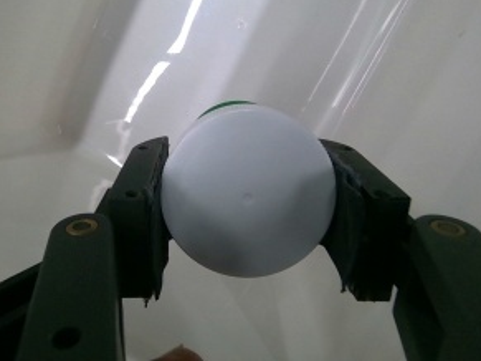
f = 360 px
width across the round white cap at pixel (x=248, y=191) (metres)	0.042
